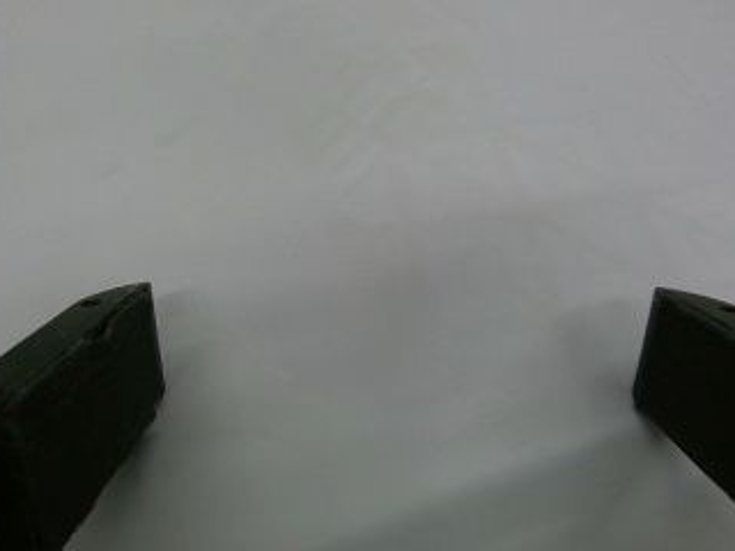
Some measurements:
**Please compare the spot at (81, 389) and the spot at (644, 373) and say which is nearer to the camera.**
The spot at (81, 389).

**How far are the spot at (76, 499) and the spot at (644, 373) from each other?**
0.095 m.

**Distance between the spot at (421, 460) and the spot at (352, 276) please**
0.044 m.

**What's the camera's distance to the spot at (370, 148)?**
0.136 m.

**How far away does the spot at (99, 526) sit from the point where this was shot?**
0.095 m.

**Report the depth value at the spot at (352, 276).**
0.120 m.

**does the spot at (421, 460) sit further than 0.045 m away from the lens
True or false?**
True.

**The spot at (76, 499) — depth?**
0.066 m.

